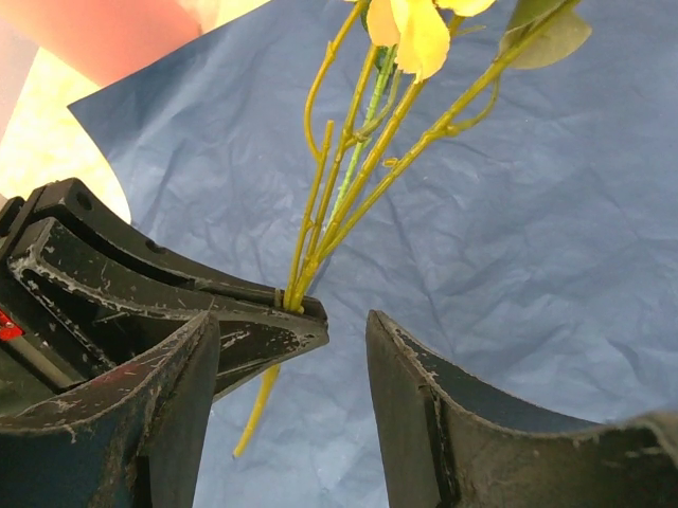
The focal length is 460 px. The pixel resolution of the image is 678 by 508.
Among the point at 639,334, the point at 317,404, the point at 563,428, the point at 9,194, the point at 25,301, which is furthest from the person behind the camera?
the point at 9,194

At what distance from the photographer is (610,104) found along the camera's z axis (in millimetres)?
309

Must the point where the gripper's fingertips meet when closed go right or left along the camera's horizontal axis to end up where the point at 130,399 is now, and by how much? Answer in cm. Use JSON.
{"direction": "left", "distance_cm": 2.0}

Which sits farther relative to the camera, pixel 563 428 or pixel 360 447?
pixel 360 447

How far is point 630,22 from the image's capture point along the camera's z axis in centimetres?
31.6

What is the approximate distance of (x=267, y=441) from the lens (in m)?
0.35

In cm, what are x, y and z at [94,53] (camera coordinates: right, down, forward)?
(-23.1, -19.0, 41.4)

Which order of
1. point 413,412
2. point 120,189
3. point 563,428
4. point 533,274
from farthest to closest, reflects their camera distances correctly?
point 120,189, point 533,274, point 413,412, point 563,428

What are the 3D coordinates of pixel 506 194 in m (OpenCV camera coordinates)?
(0.114, -0.041, 0.322)

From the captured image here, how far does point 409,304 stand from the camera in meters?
0.33

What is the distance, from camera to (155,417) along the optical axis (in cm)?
8.1

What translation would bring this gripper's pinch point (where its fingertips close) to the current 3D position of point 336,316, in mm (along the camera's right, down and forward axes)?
(13, 27, 206)

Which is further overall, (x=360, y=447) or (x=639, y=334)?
(x=360, y=447)

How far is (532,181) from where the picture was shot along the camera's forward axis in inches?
12.48

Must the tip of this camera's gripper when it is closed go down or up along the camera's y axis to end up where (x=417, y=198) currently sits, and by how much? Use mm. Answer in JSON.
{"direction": "up", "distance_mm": 63}

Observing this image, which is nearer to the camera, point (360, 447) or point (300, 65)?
point (360, 447)

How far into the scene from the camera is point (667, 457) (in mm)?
35

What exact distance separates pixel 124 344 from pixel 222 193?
0.918 feet

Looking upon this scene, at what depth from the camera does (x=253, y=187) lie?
414 mm

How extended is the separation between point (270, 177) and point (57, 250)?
27.7cm

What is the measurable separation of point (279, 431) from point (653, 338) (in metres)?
0.25

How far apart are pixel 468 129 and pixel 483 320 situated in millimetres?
139

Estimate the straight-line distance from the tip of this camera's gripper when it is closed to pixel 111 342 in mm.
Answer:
70

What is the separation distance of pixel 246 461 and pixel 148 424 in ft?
1.02

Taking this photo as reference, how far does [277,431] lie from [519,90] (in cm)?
31.0

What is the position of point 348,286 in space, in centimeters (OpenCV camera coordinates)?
(0.6, 2.5, 35.5)

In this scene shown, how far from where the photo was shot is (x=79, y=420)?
0.06 meters
